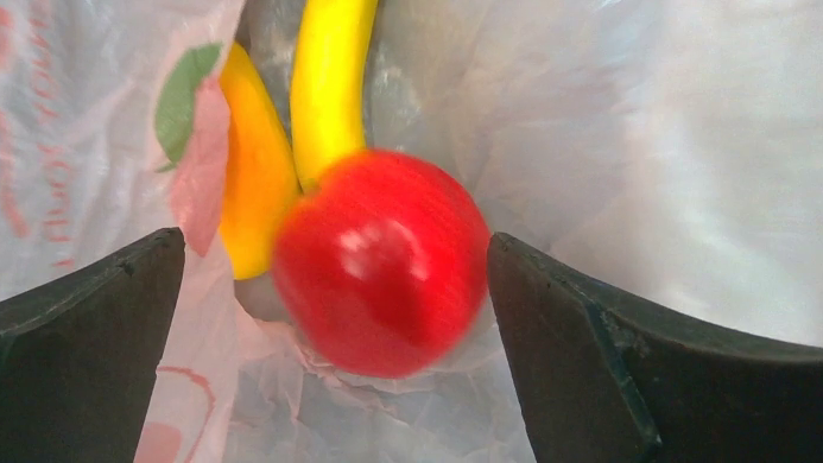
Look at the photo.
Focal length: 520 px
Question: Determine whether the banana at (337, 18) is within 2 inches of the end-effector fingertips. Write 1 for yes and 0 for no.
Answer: 0

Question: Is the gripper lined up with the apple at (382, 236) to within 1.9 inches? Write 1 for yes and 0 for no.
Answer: 1

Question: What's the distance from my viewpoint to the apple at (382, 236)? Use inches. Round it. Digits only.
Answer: 7

